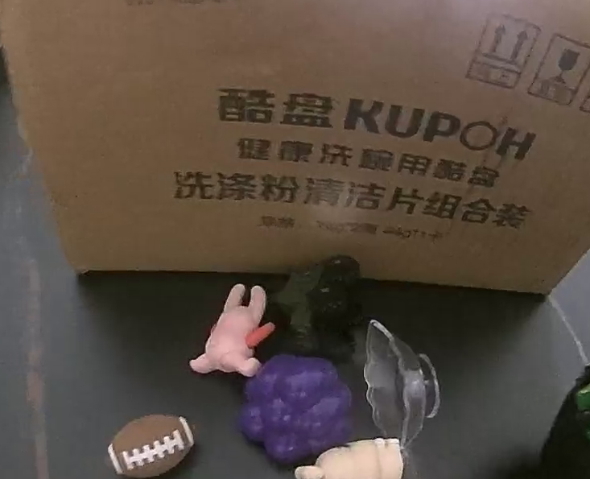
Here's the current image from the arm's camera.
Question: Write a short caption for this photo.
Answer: Small toys beside a printed carton

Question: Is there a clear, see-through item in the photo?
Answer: Yes, a clear scalloped dish.

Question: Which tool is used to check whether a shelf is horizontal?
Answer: A spirit level

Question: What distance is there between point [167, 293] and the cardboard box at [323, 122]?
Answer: It comes to 10.2 centimeters.

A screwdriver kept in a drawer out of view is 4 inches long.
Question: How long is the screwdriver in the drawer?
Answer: 4 inches

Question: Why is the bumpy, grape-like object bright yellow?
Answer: It isn't yellow; the bumpy object is purple.

